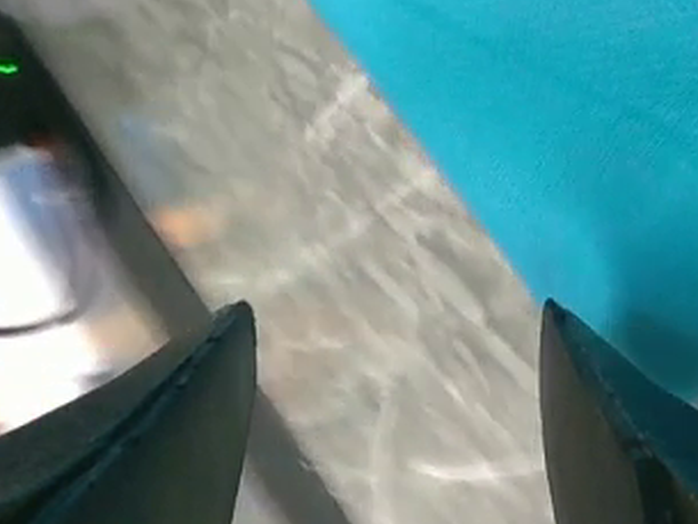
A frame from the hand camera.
Is the spot at <561, 390> at less than 7 inches from the camera? Return JSON.
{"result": true}
the depth at the spot at <46, 152>, in inches? A rough figure will do. Return JSON.
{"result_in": 22}
Looking at this photo, what's the depth of the spot at <250, 204>, in inches? A rough figure will do. Return JSON.
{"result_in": 13}
